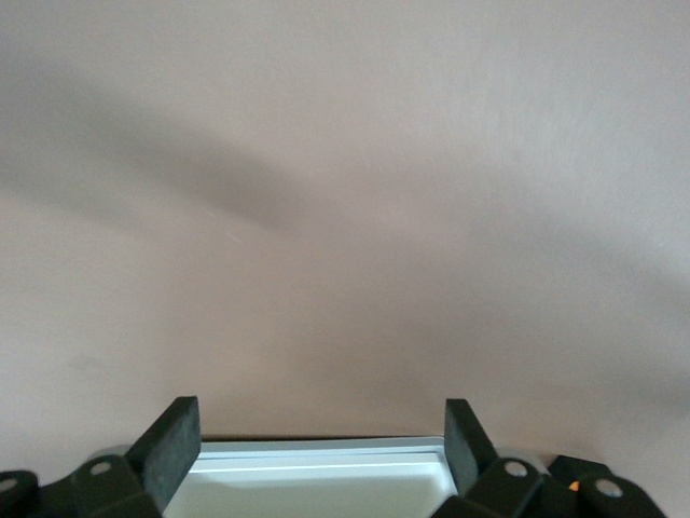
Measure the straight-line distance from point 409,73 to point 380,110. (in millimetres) 29 millimeters
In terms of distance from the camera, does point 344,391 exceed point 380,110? yes
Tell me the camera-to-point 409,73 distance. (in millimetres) 267 millimeters
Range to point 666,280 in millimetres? 364 millimeters
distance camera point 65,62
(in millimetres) 246 millimeters
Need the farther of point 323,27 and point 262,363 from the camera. point 262,363
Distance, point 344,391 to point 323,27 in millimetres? 296 millimeters
